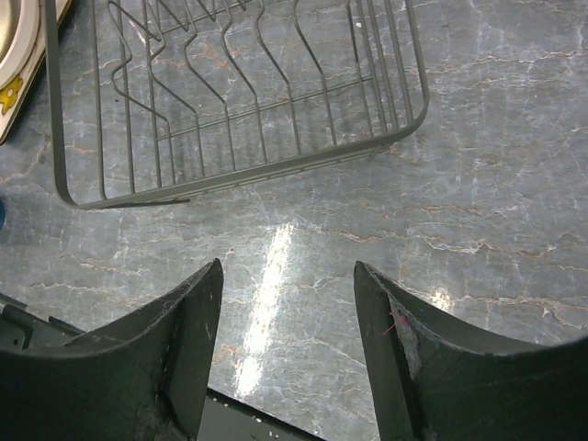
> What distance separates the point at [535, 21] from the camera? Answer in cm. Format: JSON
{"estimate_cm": 28.1}
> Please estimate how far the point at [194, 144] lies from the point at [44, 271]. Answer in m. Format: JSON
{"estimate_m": 0.220}
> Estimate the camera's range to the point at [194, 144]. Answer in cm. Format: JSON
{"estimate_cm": 35.3}
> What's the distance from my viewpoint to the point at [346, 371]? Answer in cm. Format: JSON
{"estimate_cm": 29.2}
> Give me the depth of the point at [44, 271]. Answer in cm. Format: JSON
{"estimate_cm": 38.8}
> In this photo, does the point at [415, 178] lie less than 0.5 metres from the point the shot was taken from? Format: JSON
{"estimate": true}
